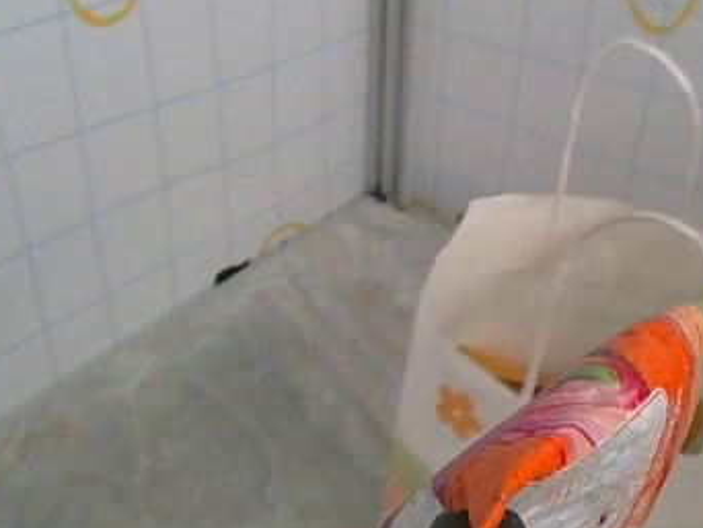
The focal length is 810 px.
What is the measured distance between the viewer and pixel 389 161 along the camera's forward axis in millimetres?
977

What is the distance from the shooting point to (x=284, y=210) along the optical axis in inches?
35.41

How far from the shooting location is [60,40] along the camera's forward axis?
0.619 m

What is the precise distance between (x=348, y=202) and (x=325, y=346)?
286mm

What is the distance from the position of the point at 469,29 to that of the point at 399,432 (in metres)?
0.588

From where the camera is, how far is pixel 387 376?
70.7 centimetres

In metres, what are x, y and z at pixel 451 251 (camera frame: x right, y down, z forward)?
(0.052, -0.006, 0.415)

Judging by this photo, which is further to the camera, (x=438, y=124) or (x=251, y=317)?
(x=438, y=124)

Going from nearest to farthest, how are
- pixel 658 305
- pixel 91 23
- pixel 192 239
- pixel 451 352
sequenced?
pixel 451 352
pixel 658 305
pixel 91 23
pixel 192 239

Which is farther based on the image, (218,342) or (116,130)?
(218,342)

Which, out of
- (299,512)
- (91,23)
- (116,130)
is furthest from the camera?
(116,130)

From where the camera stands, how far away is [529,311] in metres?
0.492

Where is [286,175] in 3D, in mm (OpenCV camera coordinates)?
(-66, -94, 880)

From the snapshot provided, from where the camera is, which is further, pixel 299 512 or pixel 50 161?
pixel 50 161

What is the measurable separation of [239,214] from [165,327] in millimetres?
145

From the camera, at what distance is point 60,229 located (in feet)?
2.225

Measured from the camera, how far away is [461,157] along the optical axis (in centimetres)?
93.4

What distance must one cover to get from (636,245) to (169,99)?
435mm

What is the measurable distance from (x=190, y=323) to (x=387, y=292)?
18.9 cm

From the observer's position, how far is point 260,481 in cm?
61.4

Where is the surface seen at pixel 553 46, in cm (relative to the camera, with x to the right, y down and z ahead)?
(20.5, -22.1, 80.0)

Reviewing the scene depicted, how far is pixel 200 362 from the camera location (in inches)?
28.53

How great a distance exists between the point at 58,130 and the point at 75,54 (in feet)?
0.191
